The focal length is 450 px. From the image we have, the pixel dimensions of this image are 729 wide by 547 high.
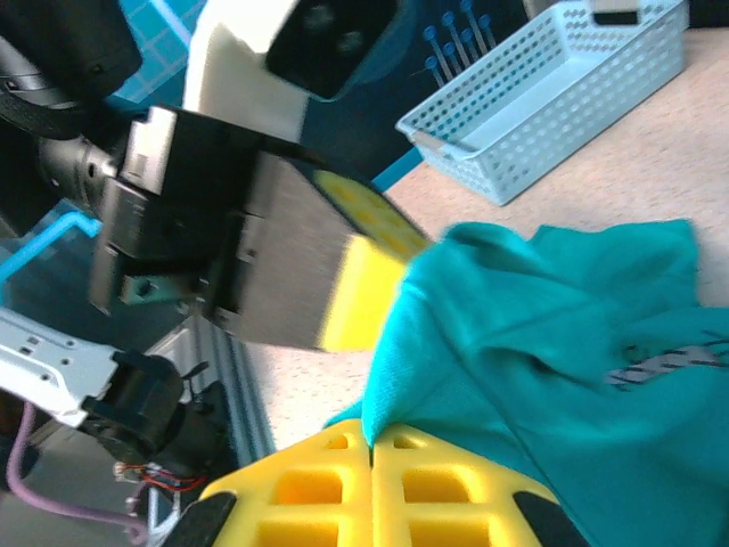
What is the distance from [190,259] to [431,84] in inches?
26.90

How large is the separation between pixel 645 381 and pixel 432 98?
1.595 ft

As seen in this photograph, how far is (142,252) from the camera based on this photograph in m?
0.128

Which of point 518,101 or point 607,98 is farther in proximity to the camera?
point 518,101

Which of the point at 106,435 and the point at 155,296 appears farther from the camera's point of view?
the point at 106,435

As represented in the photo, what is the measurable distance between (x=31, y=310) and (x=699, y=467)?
0.795 m

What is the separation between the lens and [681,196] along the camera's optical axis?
1.300ft

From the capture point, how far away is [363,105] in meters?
0.706

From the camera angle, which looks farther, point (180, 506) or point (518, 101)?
point (518, 101)

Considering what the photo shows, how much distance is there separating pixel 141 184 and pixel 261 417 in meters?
0.410

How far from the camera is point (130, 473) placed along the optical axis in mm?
441

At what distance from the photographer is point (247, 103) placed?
15.2cm

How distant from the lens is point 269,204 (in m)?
0.133

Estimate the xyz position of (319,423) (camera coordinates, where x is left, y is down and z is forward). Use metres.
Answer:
(0.046, 0.143, 0.439)

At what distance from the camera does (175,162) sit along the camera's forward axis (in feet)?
0.400

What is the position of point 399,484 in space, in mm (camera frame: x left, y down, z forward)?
(-5, 31, 66)

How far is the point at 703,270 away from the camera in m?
0.339

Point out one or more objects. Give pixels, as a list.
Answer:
- shirt [547,331]
